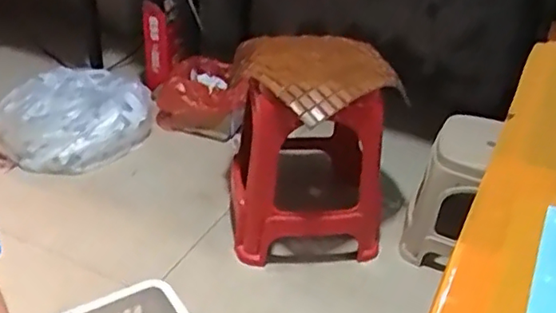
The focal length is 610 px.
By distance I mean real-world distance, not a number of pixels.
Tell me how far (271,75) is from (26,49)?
49.44 inches

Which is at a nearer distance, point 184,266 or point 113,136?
point 184,266

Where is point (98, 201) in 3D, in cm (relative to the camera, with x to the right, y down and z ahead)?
(-46.3, 11.6, 157.9)

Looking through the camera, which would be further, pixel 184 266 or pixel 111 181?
pixel 111 181

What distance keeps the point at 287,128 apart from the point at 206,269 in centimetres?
41.8

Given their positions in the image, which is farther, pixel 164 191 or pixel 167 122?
pixel 167 122

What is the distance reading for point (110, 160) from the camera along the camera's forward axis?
1.58m

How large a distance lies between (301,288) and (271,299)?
0.07 meters

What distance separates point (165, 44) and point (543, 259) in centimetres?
154.3

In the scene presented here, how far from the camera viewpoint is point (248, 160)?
1348 millimetres

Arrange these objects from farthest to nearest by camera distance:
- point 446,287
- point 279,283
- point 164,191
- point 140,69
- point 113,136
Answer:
point 140,69 > point 113,136 > point 164,191 > point 279,283 > point 446,287

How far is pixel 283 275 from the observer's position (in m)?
1.37

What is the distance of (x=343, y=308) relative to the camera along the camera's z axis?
1.25 m

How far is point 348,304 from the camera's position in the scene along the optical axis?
4.107ft

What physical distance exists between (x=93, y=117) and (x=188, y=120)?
27.6 centimetres

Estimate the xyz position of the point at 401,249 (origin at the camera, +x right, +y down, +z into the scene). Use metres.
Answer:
(0.292, 0.220, 1.444)

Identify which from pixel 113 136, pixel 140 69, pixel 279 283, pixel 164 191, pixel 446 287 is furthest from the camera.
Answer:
pixel 140 69

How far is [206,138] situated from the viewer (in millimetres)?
1746

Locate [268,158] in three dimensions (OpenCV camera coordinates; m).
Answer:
(-0.021, 0.004, 1.283)

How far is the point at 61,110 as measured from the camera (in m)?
1.63

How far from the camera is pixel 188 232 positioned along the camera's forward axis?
1.45 metres

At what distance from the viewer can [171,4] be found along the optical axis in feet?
5.79

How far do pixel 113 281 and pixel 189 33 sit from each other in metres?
0.84
